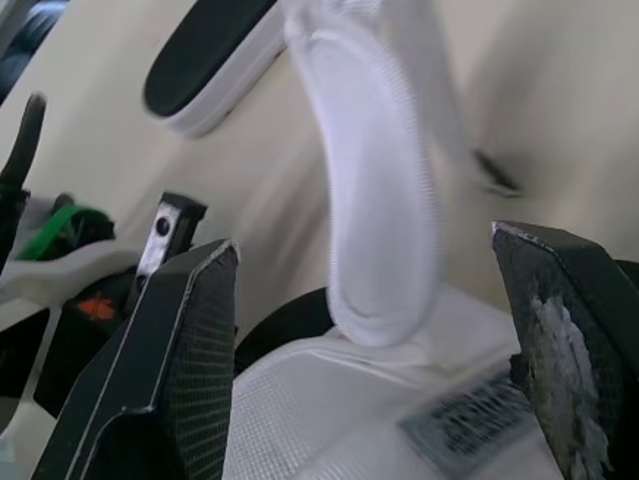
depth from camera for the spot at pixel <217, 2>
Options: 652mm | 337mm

337mm

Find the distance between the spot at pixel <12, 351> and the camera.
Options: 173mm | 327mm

173mm

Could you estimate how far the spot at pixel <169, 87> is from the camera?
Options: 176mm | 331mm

331mm

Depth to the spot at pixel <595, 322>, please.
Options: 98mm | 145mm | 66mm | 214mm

66mm

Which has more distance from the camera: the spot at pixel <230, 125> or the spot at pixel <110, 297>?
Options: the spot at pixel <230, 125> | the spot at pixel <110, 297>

the spot at pixel <230, 125>

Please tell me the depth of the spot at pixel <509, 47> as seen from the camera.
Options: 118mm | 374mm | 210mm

210mm

